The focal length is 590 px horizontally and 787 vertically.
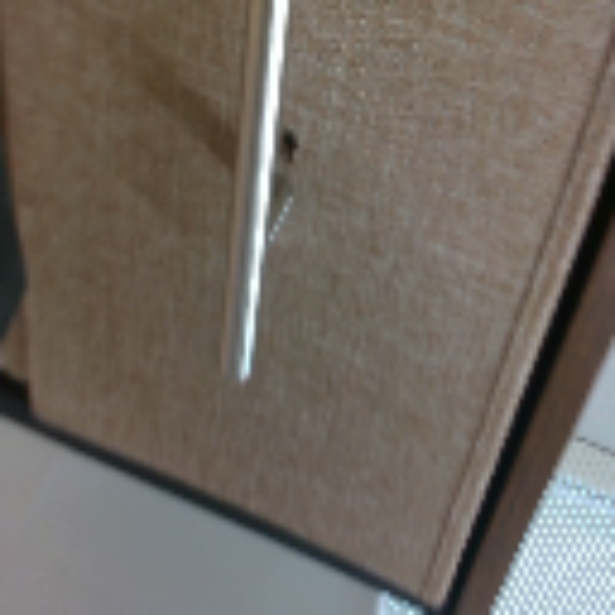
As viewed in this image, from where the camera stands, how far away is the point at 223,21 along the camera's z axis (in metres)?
0.195

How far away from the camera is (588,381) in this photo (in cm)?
22.0

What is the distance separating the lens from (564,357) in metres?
0.219

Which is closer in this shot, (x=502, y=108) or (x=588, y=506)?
(x=502, y=108)

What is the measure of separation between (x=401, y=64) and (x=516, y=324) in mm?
80

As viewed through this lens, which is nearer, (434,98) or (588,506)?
(434,98)

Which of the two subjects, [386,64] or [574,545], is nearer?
[386,64]

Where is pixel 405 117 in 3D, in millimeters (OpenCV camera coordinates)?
(32, -46, 193)

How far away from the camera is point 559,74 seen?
176 millimetres

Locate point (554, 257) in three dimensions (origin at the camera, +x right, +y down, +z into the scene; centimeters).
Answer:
(8.2, -1.2, 19.8)

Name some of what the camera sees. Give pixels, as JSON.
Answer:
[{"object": "topmost drawer", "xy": [362, 266]}]

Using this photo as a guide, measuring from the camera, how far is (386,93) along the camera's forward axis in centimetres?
19.1

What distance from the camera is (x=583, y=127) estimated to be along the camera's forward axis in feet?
0.590

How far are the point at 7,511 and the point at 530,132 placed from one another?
1.794 ft

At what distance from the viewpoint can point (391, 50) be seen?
0.186 m

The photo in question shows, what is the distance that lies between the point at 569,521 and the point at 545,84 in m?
0.393

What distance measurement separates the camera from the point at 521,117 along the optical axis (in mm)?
184

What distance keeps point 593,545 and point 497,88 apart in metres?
0.407
